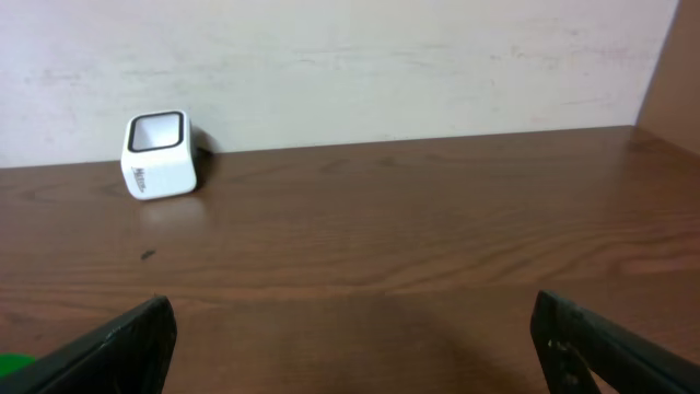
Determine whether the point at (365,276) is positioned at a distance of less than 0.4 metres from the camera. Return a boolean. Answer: True
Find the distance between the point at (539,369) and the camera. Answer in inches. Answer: 9.7 inches.
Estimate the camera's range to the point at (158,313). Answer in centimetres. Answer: 8.8 centimetres.
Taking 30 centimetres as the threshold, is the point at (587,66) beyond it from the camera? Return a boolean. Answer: True
